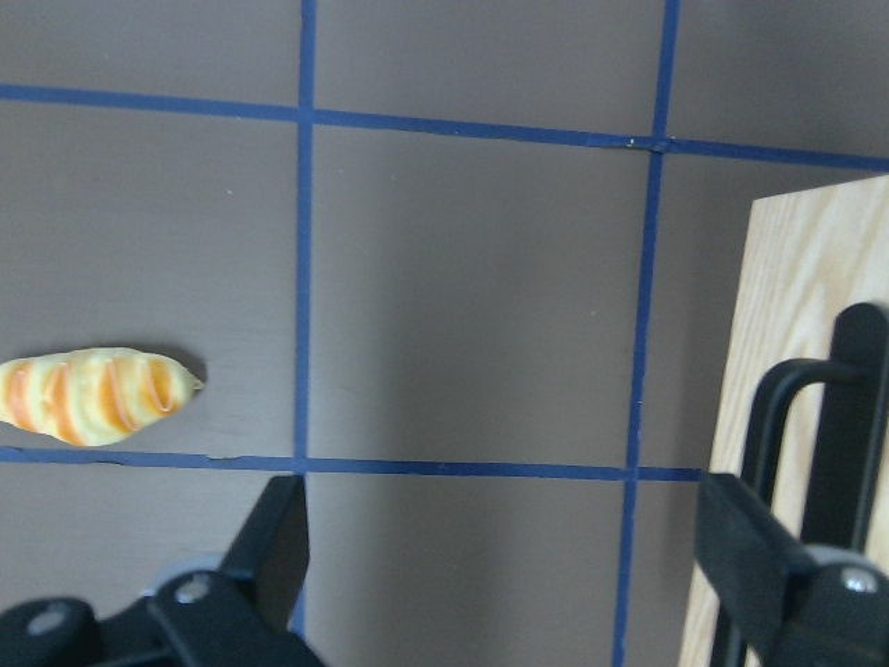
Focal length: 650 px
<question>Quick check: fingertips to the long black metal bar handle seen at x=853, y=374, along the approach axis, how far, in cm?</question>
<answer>9.4</answer>
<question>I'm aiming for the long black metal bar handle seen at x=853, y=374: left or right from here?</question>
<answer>right</answer>
